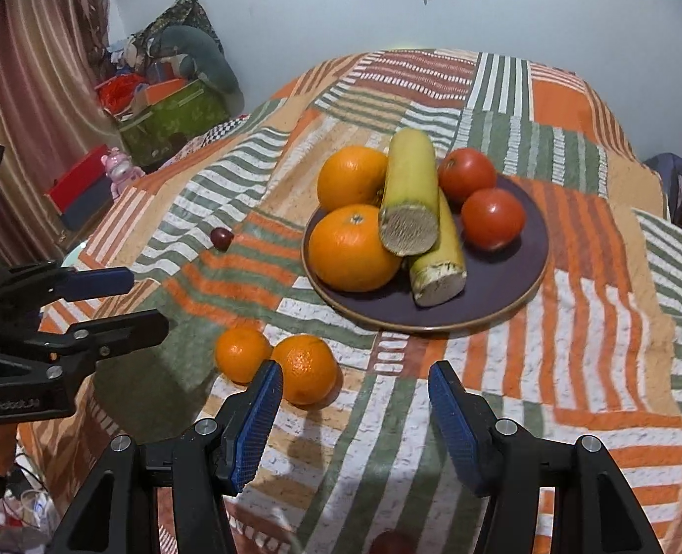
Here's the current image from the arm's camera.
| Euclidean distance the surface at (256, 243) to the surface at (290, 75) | 137.9 centimetres |
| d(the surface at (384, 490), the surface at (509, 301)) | 12.6 centimetres |
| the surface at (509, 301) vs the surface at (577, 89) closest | the surface at (509, 301) |
